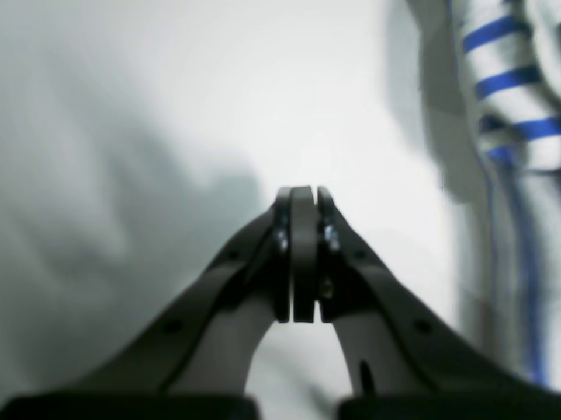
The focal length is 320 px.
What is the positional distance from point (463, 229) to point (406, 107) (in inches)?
2.57

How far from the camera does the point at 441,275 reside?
0.488 feet

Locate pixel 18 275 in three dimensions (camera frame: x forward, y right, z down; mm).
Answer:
(267, -212, 53)

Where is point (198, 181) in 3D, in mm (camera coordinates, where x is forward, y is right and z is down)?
(199, -50, -17)

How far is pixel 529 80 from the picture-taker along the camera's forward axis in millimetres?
129

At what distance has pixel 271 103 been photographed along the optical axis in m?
0.18

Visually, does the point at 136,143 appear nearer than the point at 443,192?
No

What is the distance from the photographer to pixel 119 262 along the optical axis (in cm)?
22.6

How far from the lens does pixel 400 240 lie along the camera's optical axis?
0.510 feet

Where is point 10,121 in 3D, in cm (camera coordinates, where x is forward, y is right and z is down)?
(26.7, -21.7, -7.1)

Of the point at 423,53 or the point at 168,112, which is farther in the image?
the point at 168,112

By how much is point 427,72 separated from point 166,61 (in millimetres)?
154

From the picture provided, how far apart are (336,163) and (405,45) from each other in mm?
66

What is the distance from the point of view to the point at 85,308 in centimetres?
24.0

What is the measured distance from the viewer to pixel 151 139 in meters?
0.21

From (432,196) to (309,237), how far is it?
91mm

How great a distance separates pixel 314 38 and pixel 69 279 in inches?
9.45

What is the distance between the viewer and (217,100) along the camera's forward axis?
191mm

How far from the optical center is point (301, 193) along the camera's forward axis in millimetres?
107

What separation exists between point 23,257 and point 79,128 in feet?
0.39

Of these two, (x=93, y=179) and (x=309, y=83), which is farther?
(x=93, y=179)
